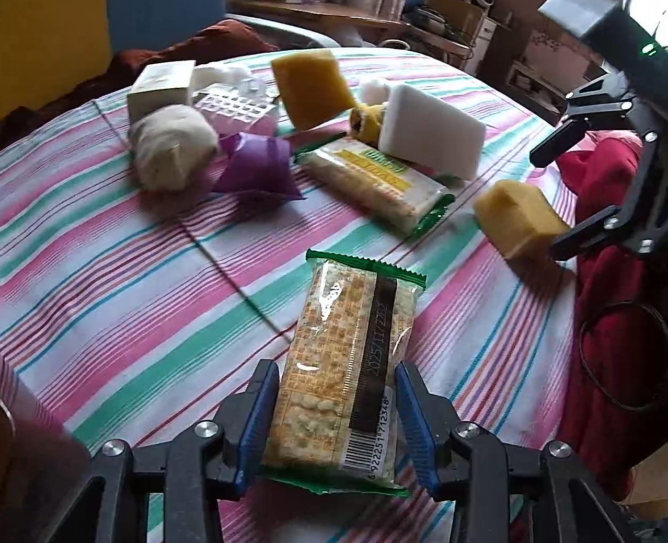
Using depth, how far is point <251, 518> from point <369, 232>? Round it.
About 7 in, straight-line.

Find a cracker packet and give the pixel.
<347, 378>

